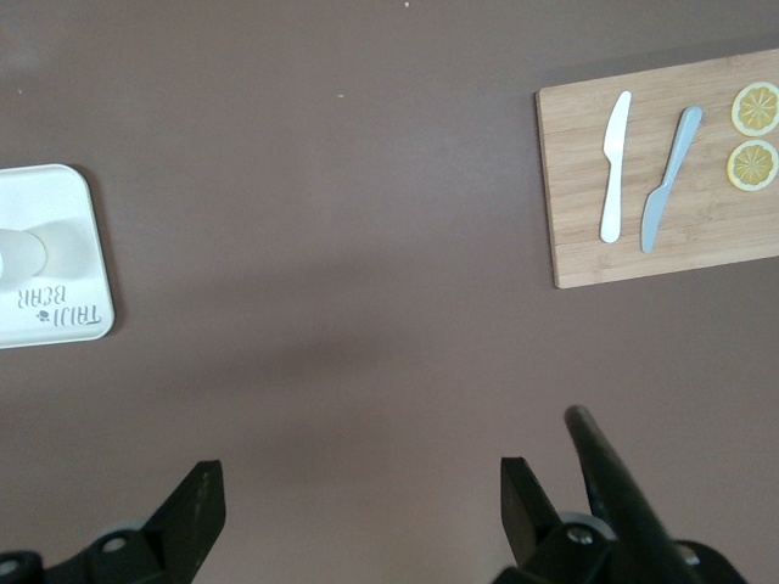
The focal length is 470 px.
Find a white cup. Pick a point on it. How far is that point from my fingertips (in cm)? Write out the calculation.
Where the fingertips would meet: at (361, 465), depth ≈ 16.4 cm
White cup: at (22, 252), depth ≈ 58.7 cm
Ahead = object depth - fingertip depth = 58.7 - 16.4 = 42.3 cm
Right of the fingertips ≈ -45.4 cm
Down from the fingertips ≈ -11.2 cm
Total distance = sqrt(ahead^2 + right^2 + down^2) = sqrt(42.3^2 + (-45.4)^2 + (-11.2)^2) = 63.1 cm
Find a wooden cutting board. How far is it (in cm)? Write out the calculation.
Location: (715, 224)
Edges: (652, 71), (682, 269)
Apparent span = sqrt((682 - 652)^2 + (269 - 71)^2) = 200 px
Actual span ≈ 23.6 cm
Depth = focal length * actual span / apparent span = 470 * 23.6 / 200 = 55.5 cm
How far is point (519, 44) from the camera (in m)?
0.545
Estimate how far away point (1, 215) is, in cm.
58.1
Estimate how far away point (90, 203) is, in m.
0.576
